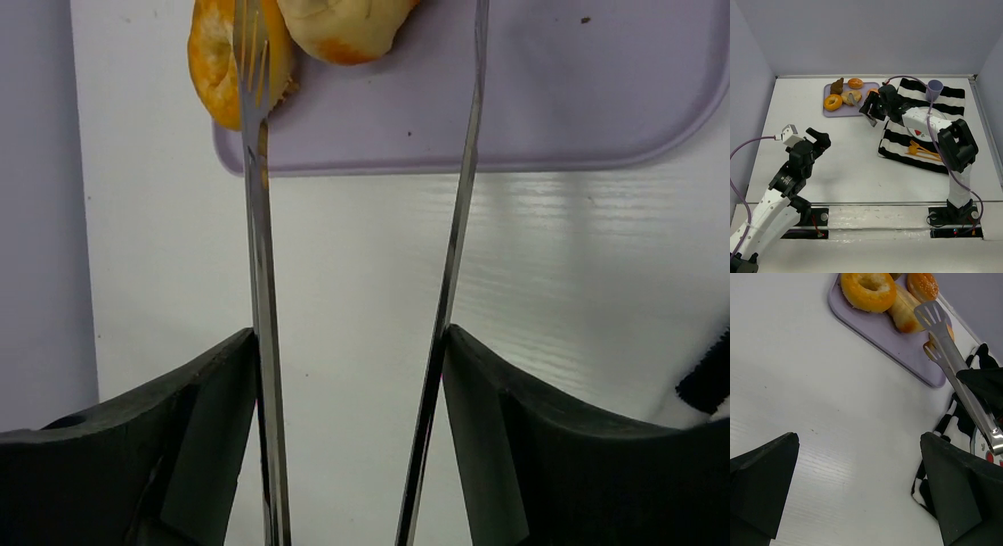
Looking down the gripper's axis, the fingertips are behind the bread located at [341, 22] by 128 mm.
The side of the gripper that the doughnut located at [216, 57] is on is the left.
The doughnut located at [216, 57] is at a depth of 276 mm.
